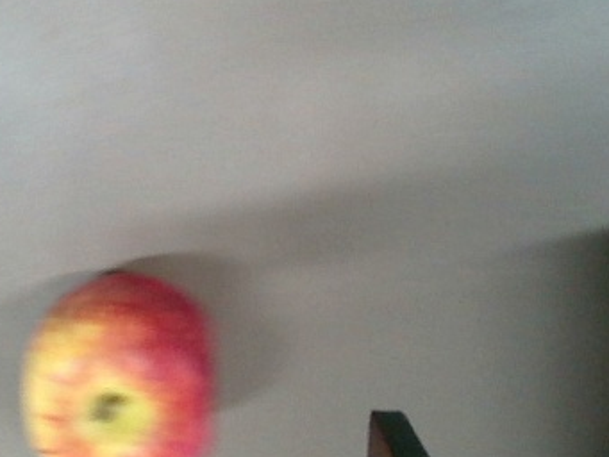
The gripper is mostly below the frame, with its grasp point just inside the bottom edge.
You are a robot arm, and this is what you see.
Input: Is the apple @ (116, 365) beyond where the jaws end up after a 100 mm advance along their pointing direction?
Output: nope
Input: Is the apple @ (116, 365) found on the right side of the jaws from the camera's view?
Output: nope
